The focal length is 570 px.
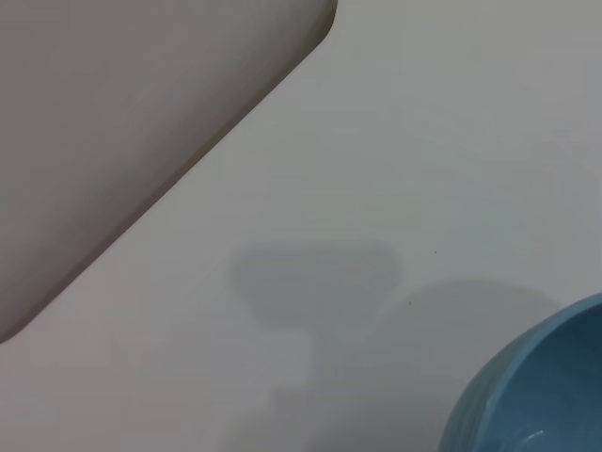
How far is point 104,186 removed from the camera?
40.9cm

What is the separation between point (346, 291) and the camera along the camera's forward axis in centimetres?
35.2

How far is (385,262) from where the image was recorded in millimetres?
355

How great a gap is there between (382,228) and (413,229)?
19 millimetres

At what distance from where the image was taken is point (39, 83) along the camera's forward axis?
1.053 ft

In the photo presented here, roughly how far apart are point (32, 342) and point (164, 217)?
0.116 metres

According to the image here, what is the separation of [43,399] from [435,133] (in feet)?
0.996

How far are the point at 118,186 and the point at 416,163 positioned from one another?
21.2 centimetres

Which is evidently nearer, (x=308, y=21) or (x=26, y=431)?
(x=26, y=431)

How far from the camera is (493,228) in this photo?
0.352 metres

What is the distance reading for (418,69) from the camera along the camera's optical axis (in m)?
0.412

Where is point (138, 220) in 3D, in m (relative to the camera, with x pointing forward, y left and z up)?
(0.405, 0.110, 0.005)

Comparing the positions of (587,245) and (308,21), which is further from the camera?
(308,21)

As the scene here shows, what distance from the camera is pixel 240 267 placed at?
0.371m

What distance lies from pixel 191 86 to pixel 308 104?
85mm

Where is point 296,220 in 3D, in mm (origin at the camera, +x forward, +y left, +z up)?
(379, -1, 5)

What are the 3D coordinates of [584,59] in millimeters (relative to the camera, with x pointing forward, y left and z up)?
(391, -196, 114)

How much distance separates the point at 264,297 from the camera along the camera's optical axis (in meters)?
0.360

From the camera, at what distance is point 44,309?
390 mm

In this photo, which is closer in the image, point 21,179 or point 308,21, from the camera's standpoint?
point 21,179

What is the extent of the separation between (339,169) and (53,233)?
0.202 m
